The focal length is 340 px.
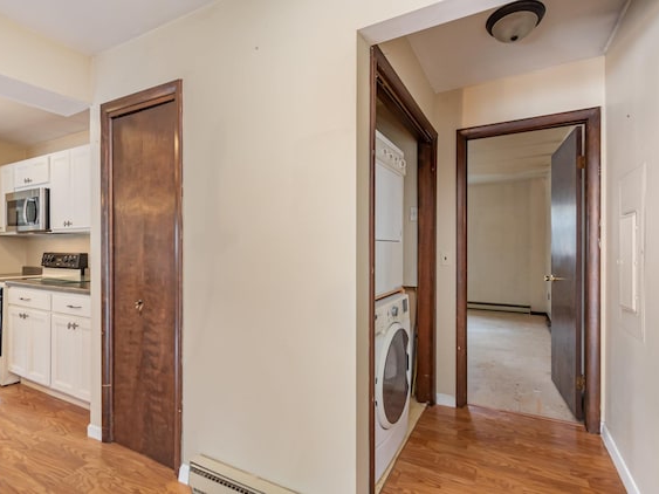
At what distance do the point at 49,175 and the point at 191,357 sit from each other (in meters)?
2.74

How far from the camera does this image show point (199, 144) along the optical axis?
182 centimetres

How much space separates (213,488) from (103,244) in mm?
1572

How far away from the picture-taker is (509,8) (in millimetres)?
1655

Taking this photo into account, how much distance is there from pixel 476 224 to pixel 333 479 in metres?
6.07

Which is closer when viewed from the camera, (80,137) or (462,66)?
(462,66)

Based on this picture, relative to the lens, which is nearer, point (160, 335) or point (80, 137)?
point (160, 335)

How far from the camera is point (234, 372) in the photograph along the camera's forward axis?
1.68 m

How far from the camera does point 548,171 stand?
17.8 feet

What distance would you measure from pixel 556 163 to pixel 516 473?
241 centimetres

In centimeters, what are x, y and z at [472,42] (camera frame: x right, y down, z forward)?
(86, -123, 202)

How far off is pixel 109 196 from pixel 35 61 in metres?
0.83

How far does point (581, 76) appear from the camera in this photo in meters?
2.20

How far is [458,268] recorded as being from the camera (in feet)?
8.67

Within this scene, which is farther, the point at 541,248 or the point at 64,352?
the point at 541,248

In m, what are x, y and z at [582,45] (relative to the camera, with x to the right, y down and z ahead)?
(1.55, -1.24, 2.02)

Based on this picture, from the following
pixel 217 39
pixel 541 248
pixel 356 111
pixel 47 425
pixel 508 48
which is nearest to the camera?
pixel 356 111

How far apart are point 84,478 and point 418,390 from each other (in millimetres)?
2181

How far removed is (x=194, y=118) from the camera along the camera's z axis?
1.84 metres

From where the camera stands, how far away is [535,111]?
2.36 metres

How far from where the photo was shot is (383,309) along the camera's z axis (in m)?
1.78

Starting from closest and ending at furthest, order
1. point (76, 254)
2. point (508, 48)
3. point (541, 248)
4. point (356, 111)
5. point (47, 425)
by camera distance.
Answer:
point (356, 111)
point (508, 48)
point (47, 425)
point (76, 254)
point (541, 248)

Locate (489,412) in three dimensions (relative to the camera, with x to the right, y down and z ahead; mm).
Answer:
(1216, 1252, 2520)
